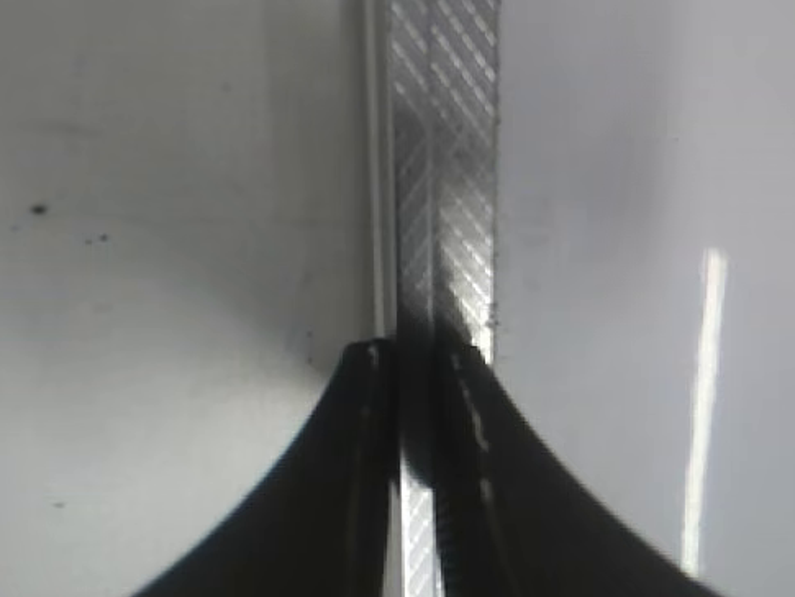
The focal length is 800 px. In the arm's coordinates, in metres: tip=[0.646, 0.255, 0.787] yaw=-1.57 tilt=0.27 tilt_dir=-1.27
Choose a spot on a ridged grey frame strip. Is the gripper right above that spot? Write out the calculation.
Ridged grey frame strip: pixel (441, 72)
Spot straight below the gripper: (390, 407)
Offset right in the image ≈ 0.004 m
Offset up in the image ≈ 0.053 m
Image right, in the arm's axes = (cos(yaw), sin(yaw)) = (cos(-1.57), sin(-1.57)) = (0.001, -1.000)
Image up, in the arm's axes = (-sin(yaw), cos(yaw)) = (1.000, 0.001)
Move = offset right × image right + offset up × image up = 0.004 × (0.001, -1.000) + 0.053 × (1.000, 0.001) = (0.053, -0.004) m
Goal = tip + move = (0.646, 0.255) + (0.053, -0.004) = (0.699, 0.251) m
Length of the move = √(0.053² + (-0.004)²) = 0.053 m
Lined up (within 0.02 m)? 0.053 ≥ 0.02, so no
